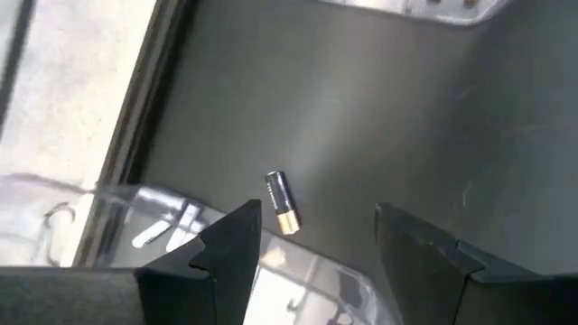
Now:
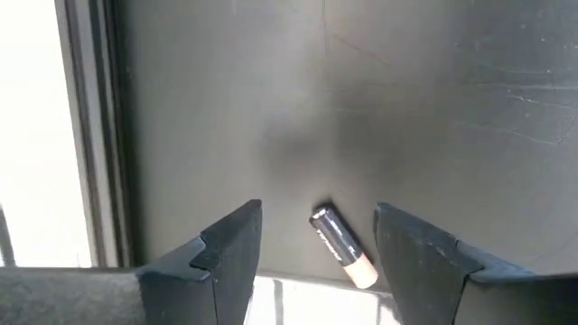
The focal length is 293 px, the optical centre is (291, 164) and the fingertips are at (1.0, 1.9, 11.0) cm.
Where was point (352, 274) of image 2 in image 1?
[282, 221]
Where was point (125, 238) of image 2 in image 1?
[132, 161]
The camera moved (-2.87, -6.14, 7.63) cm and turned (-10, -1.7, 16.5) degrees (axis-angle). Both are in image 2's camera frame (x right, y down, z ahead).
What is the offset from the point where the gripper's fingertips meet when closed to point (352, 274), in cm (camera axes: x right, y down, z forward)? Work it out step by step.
Match in image 1: (282, 221)
Lens distortion: small
With the camera's turn undone = (282, 221) rotated by (10, 1.7, -16.5) degrees = (300, 169)
Disparity in y = 169 - 274 = -105 px
Pixels from centre = 169 - 164 = 5 px
Depth = (focal length · move down - pixels from centre · move ahead) / disparity = (293 · (-6.14) - 5 · 7.63) / (-105) = (-1799.02 - 38.15) / (-105) = -1837.17 / (-105) = 17.5 cm
Right of the camera = (x - centre x) · depth / focal length = (352 - 291) · 17.5 / 293 = 3.6 cm
Down from the camera = (y - centre y) · depth / focal length = (274 - 164) · 17.5 / 293 = 6.6 cm
Offset = (right, down, depth) - fingertips = (3.6, 6.6, 17.5) - (1.0, 1.9, 11.0) = (2.6, 4.7, 6.5) cm
Between the fingers? no
